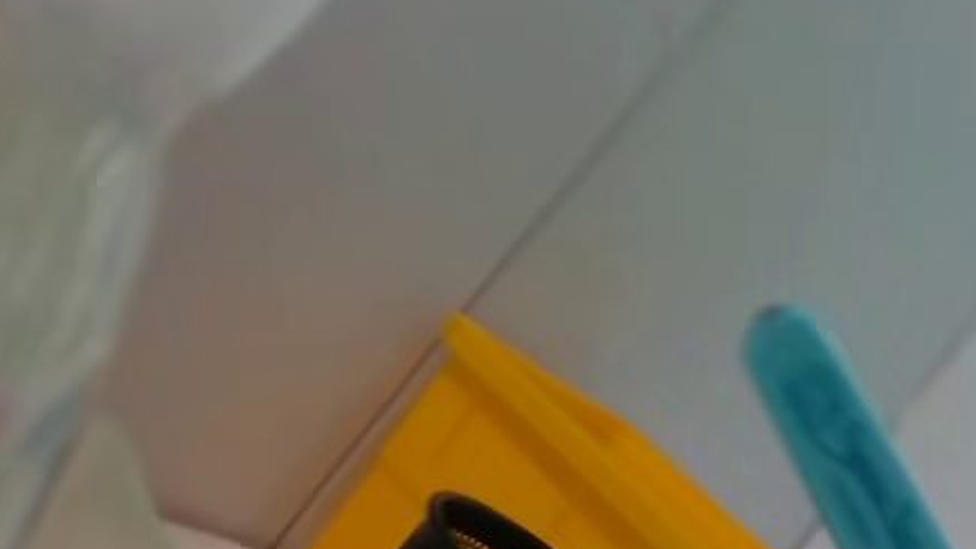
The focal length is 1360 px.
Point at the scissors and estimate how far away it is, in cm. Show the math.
Location: (853, 484)
Opposite edges: (836, 544), (918, 492)
Span in pixels = sqrt((918 - 836)^2 + (544 - 492)^2) = 97 px
Physical span ≈ 1.7 cm
Depth = focal length * physical span / span in pixels = 1360 * 1.7 / 97 = 23.8 cm
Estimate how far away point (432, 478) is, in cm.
51.0
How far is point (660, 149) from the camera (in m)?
0.596
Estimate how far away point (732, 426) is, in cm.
75.0
